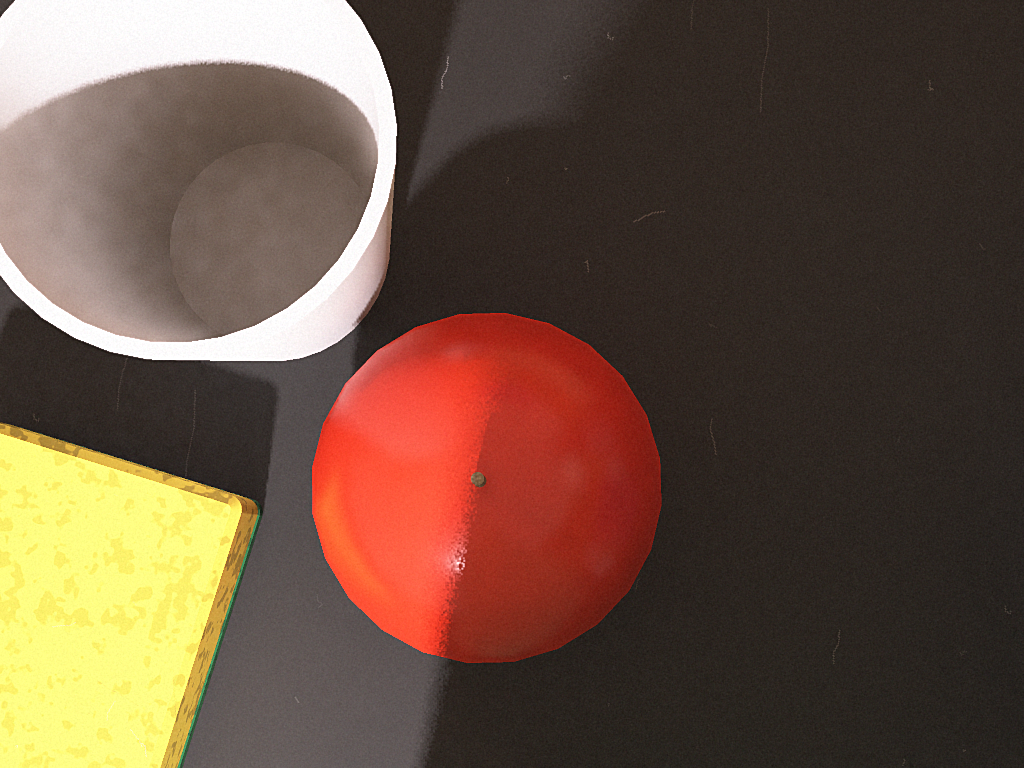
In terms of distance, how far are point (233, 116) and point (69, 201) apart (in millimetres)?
57

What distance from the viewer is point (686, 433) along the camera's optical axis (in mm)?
431

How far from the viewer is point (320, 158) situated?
1.428 ft

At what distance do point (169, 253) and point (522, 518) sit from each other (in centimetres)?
12.1

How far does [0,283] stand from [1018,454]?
0.24 metres

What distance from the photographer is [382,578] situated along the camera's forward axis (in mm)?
372

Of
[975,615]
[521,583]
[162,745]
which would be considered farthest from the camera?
[975,615]

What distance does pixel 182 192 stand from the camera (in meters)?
0.43

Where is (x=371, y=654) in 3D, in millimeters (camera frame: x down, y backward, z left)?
(62, -428, 32)

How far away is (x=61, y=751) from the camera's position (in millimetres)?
397

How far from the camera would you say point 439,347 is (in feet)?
1.24

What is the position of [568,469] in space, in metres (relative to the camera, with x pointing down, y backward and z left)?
(0.017, -0.366, -0.011)

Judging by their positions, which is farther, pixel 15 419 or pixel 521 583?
pixel 15 419

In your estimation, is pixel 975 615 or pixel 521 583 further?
pixel 975 615

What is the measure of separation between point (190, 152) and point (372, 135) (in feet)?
0.26

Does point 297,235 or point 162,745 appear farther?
point 297,235

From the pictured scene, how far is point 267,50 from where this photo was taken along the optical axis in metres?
0.38

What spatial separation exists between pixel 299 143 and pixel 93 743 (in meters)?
0.14

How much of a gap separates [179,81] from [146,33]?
0.088 ft

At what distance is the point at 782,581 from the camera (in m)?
0.43

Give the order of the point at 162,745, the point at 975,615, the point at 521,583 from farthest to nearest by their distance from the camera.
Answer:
1. the point at 975,615
2. the point at 162,745
3. the point at 521,583

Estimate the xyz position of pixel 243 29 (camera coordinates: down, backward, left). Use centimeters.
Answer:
(-6.9, -36.7, 5.3)

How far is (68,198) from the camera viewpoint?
1.217ft
